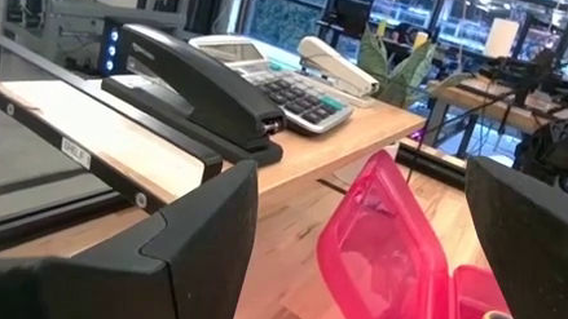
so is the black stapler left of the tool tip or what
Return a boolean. true
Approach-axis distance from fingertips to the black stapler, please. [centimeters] 18.2 cm
